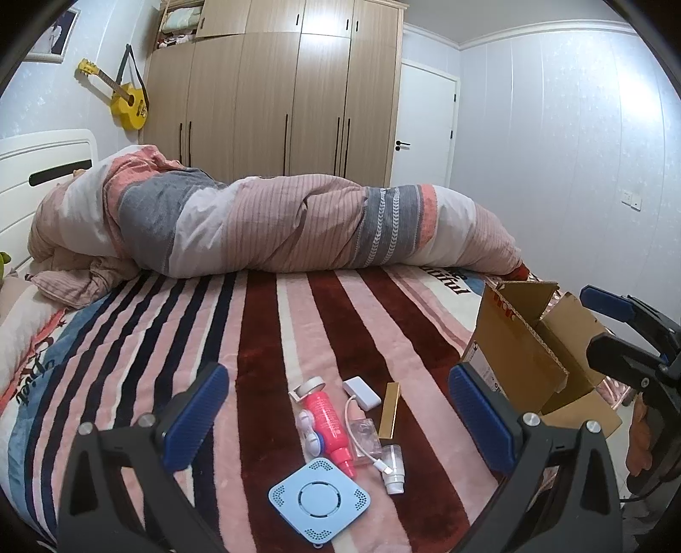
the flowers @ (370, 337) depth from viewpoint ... not in this picture
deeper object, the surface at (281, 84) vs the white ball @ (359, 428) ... no white ball in this image
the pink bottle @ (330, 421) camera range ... 0.278 meters
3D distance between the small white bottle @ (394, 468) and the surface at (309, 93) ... 2.213 meters
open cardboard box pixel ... (536, 353)
